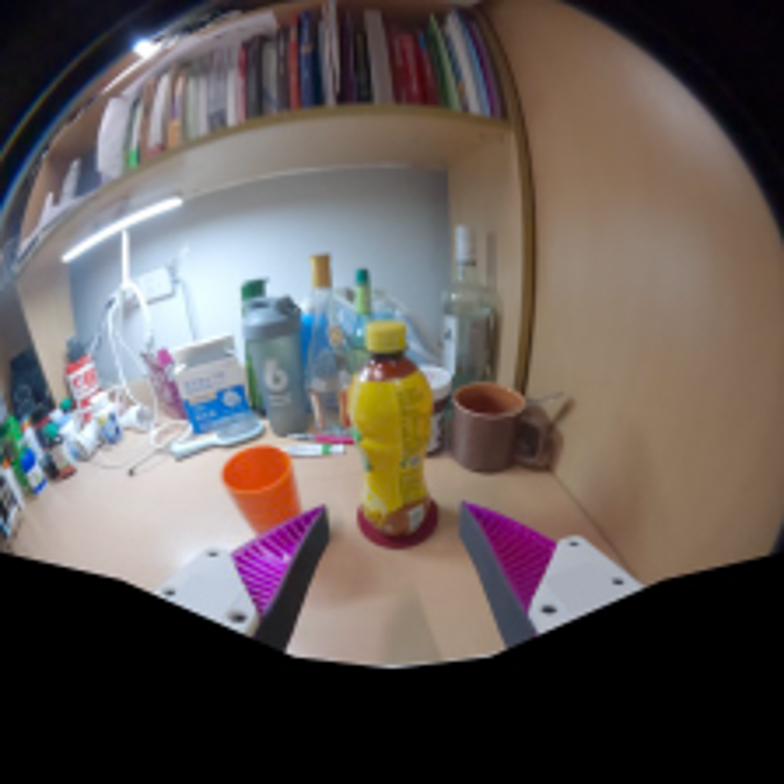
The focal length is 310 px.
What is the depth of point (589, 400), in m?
0.292
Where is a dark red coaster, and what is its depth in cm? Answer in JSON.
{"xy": [397, 540], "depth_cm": 28.9}
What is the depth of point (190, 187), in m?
0.353
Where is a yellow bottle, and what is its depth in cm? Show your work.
Pixel: (397, 435)
Edges: (355, 434), (429, 432)
Apparent span = sqrt((429 - 355)**2 + (434 - 432)**2) = 74 px
True span ~ 5.7 cm
Distance = focal length * true span / apparent span = 310 * 5.7 / 74 = 23.9 cm
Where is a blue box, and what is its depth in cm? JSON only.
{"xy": [215, 386], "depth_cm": 48.0}
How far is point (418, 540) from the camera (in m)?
0.291
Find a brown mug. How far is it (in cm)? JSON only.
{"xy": [491, 428], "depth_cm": 35.5}
